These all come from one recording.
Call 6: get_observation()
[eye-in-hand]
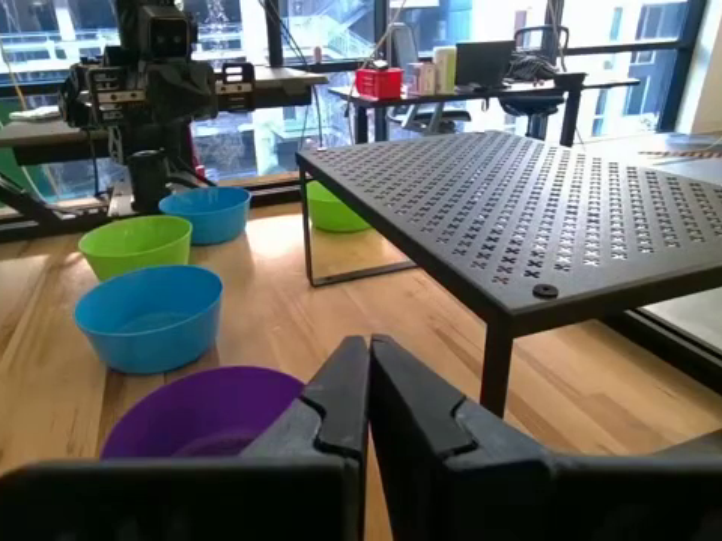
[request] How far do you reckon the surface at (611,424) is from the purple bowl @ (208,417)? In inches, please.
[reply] 10.2
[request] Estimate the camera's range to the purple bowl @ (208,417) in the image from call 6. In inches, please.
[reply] 11.9
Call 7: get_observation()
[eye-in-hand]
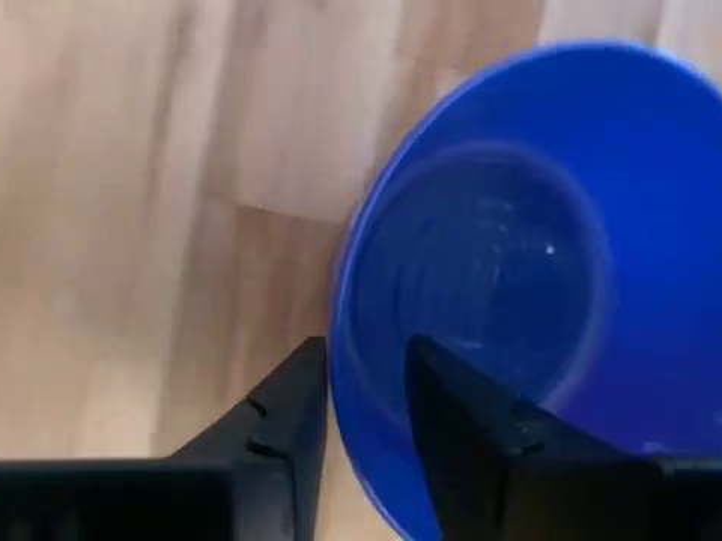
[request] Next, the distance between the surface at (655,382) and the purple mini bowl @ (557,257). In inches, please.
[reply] 1.6
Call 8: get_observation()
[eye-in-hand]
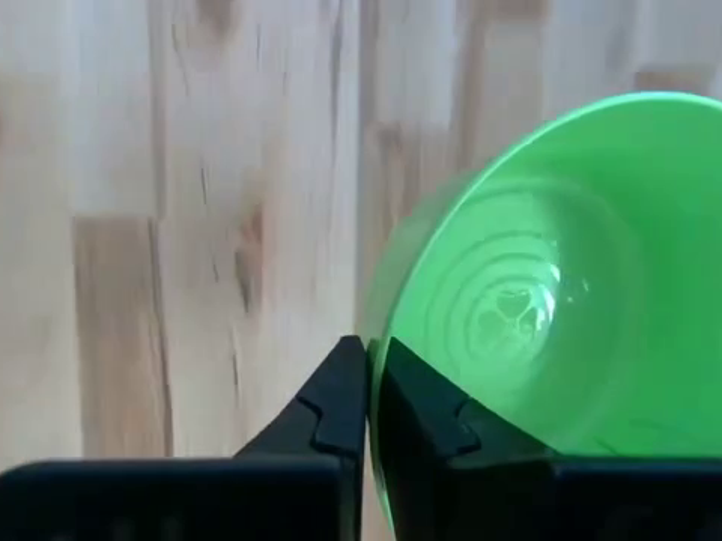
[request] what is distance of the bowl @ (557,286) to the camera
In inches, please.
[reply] 5.8
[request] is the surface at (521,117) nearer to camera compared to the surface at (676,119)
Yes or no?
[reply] No.
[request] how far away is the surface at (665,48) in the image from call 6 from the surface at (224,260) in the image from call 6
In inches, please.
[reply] 192.0
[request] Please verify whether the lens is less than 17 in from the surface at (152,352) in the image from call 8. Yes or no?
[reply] Yes.
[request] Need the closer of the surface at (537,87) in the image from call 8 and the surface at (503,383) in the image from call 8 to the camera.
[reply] surface at (503,383) in the image from call 8
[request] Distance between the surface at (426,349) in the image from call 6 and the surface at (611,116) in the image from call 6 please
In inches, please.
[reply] 183.3
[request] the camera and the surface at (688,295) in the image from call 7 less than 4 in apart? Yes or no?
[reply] No.
